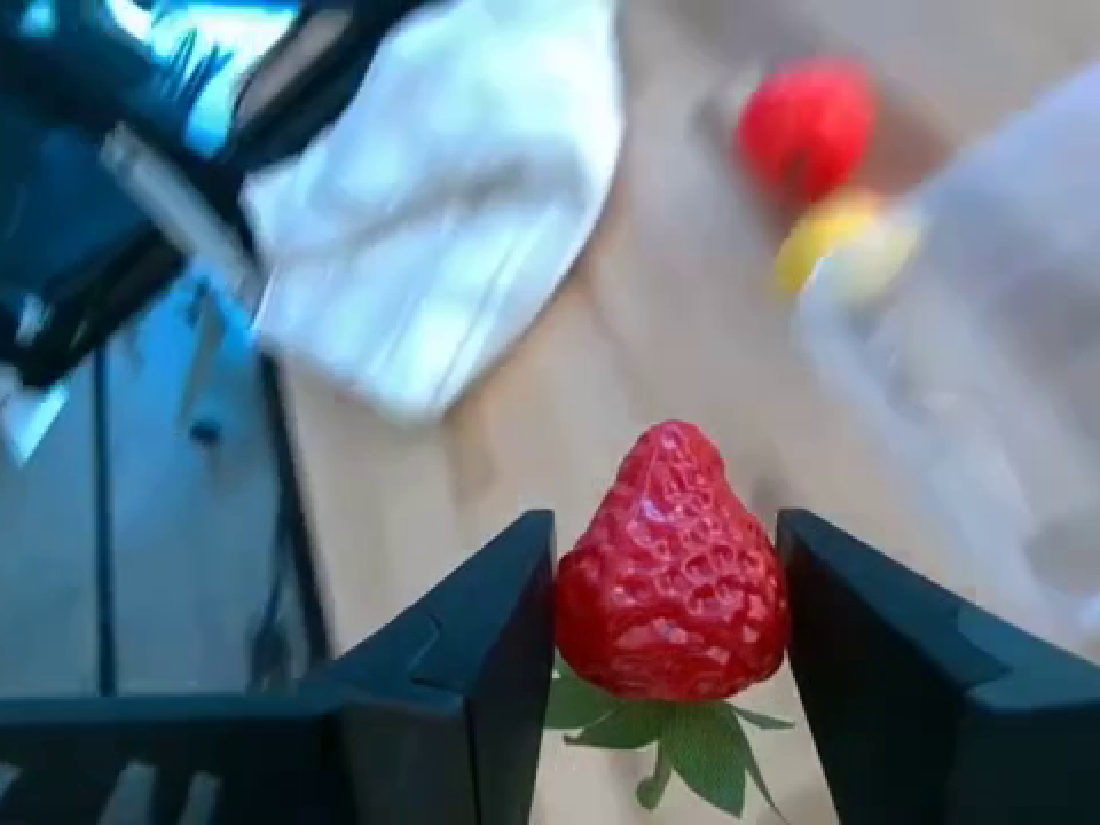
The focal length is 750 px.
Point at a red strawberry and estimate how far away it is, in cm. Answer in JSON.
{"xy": [670, 576], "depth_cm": 8.9}
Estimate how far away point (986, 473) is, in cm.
28.7
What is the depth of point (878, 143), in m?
0.36
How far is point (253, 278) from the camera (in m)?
0.58
